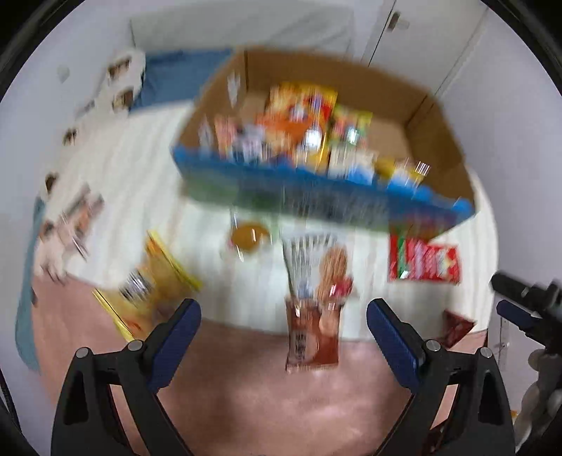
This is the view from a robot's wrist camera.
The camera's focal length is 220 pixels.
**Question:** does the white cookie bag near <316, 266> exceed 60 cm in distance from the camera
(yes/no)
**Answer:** No.

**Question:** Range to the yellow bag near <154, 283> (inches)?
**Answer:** About 7.9 in.

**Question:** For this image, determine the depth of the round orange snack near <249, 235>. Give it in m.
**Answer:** 0.241 m or so.

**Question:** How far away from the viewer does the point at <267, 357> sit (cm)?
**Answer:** Close to 21.1 cm.

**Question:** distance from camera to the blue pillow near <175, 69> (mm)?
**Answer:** Maybe 840 mm.

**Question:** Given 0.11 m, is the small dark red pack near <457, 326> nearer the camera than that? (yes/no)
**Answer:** No.

